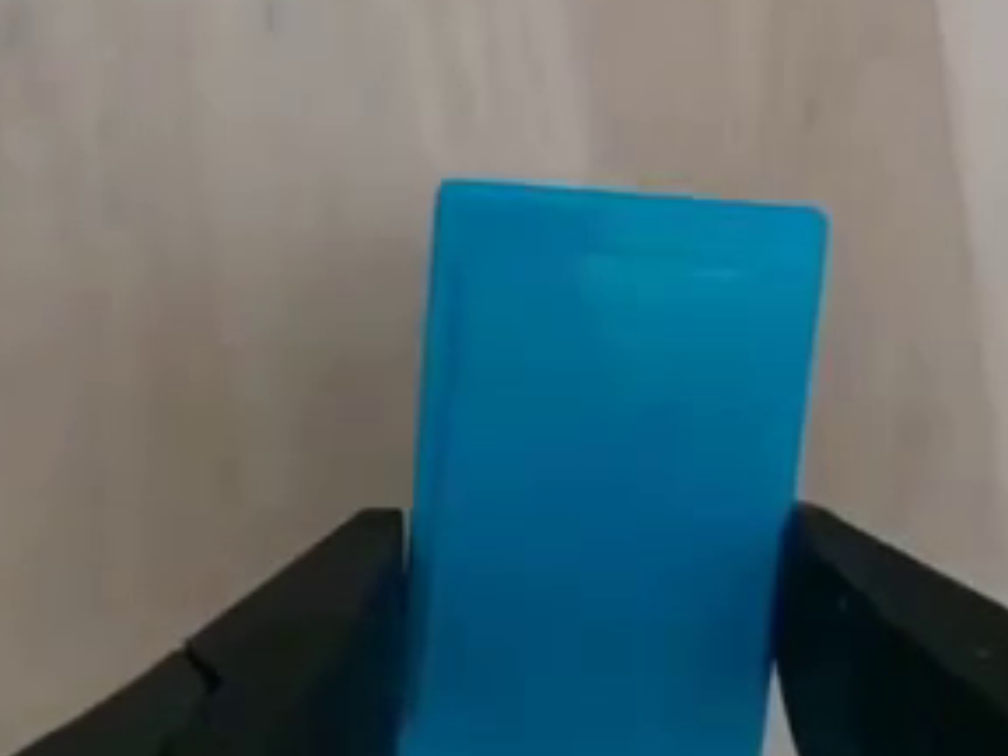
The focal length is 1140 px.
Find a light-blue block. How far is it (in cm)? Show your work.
Pixel: (621, 323)
Endpoints: (414, 513), (777, 542)
Apparent span = √((777 − 414)² + (542 − 513)²) = 364 px
Actual span ≈ 3.2 cm
Depth = focal length × actual span / apparent span = 1140 × 3.2 / 364 = 10.0 cm
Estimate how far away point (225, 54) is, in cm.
12.6
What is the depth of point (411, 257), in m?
0.13
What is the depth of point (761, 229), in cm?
9.7
